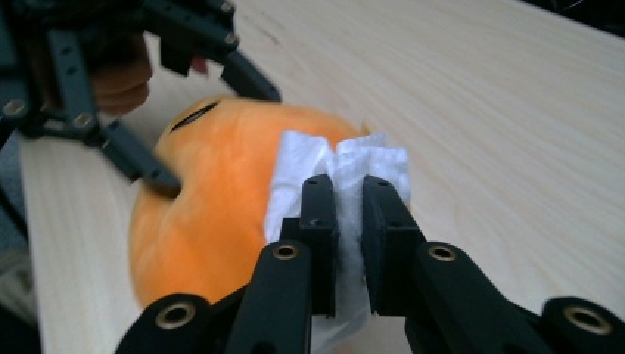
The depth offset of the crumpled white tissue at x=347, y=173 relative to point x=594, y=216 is -111 mm.
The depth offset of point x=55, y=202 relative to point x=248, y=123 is 97 mm.
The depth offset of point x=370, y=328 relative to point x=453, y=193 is -57 mm.
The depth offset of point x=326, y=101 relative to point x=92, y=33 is 143 mm.
